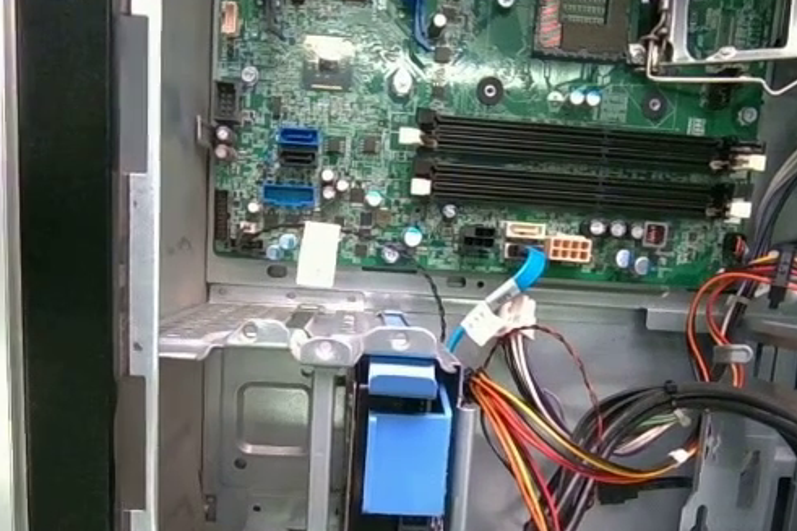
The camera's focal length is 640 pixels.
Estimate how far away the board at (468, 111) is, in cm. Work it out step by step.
Real span ≈ 23.2 cm
Edges: (239, 99), (756, 128)
Span in the image = √((756 − 239)² + (128 − 99)²) = 518 px
Depth = focal length × real span ÷ span in the image = 640 × 23.2 ÷ 518 = 28.7 cm
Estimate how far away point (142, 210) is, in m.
0.138
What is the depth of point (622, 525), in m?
0.333
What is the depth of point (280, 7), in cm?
27.0
